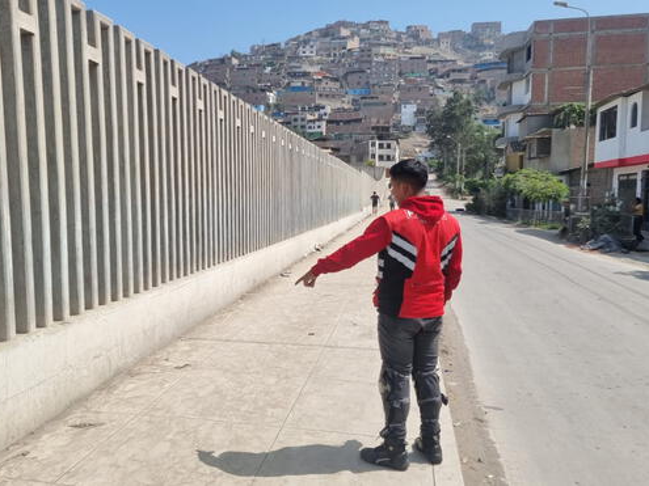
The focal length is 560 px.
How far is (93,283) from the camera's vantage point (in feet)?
14.8

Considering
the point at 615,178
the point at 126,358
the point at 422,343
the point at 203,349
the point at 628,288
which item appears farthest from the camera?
the point at 615,178

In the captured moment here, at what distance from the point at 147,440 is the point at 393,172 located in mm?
2298

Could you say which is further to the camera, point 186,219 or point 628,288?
point 628,288

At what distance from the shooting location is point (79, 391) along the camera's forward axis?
4.10 meters

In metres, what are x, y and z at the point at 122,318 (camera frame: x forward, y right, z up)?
(4.69, -1.71, -0.64)

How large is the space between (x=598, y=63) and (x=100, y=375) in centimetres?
5480

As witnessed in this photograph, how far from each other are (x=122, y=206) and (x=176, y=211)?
1.23 m

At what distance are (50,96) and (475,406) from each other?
4.04 meters

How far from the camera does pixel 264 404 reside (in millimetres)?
4248

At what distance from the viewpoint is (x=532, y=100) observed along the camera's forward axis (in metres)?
50.5

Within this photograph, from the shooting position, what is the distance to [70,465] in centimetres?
320

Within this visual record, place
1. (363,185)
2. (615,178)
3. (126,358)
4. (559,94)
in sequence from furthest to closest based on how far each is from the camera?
1. (559,94)
2. (363,185)
3. (615,178)
4. (126,358)

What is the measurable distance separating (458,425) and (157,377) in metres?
2.47

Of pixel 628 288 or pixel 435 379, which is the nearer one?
pixel 435 379

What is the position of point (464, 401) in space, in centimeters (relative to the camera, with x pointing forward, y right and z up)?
(475, 116, -132)

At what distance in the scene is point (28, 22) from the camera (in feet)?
12.1

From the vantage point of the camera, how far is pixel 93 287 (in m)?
4.52

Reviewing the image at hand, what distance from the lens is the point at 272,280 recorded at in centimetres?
1039

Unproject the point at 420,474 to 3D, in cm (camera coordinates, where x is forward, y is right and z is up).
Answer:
(331, 55, -135)

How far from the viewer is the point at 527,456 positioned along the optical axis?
12.3 ft

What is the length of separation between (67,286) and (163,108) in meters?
2.37

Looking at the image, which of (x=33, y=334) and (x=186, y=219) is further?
(x=186, y=219)
